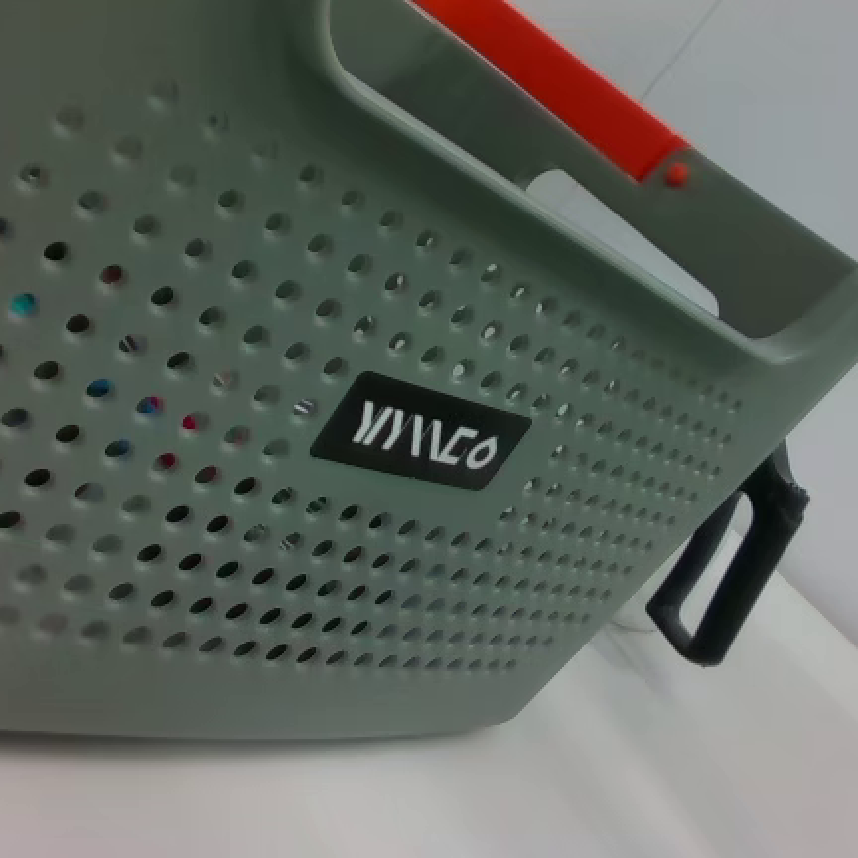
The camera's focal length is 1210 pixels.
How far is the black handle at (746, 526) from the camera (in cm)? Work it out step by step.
True size ≈ 9.9 cm
Opposite edges: (676, 648), (787, 455)
Apparent size = sqrt((787 - 676)^2 + (648 - 455)^2) = 223 px
Distance from the camera = focal length * true size / apparent size = 1210 * 9.9 / 223 = 53.7 cm
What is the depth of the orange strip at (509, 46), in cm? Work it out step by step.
True size ≈ 2.1 cm
Opposite edges: (496, 64), (529, 22)
Apparent size = sqrt((529 - 496)^2 + (64 - 22)^2) = 53 px
Distance from the camera = focal length * true size / apparent size = 1210 * 2.1 / 53 = 47.9 cm
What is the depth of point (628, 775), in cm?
44.7
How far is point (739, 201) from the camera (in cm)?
43.1
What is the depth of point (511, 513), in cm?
30.0
